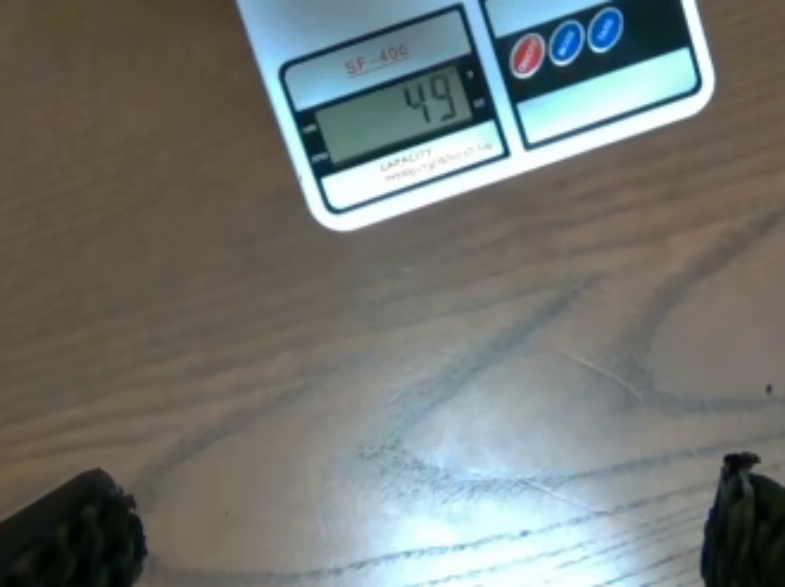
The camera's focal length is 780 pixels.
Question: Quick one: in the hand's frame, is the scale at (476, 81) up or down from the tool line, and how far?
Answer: 0.006 m up.

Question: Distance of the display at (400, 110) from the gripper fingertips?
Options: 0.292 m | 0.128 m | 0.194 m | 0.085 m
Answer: 0.194 m

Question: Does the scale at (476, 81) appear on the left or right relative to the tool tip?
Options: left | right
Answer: right

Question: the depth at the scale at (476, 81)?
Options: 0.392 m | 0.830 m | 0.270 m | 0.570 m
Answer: 0.270 m

